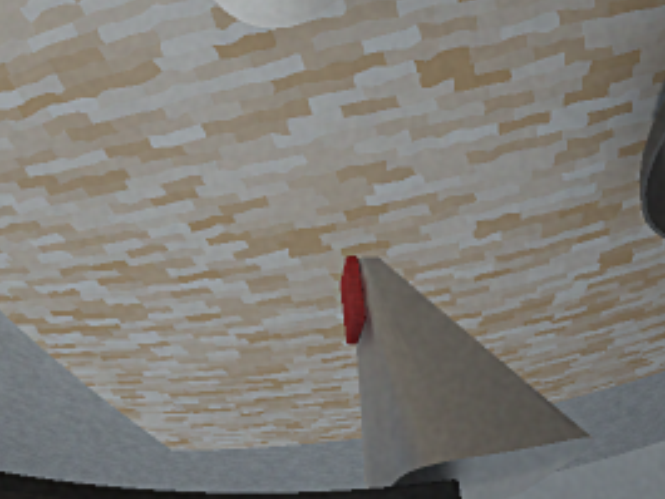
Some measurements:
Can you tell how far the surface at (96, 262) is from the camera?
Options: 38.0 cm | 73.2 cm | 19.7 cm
38.0 cm
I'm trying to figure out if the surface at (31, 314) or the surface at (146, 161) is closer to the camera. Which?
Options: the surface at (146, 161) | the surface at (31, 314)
the surface at (146, 161)
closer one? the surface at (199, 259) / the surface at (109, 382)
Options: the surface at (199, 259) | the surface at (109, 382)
the surface at (199, 259)
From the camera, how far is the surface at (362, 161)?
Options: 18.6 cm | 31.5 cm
31.5 cm
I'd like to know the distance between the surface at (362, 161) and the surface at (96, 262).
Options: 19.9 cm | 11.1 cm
19.9 cm
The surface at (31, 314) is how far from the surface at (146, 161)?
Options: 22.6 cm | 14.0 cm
22.6 cm
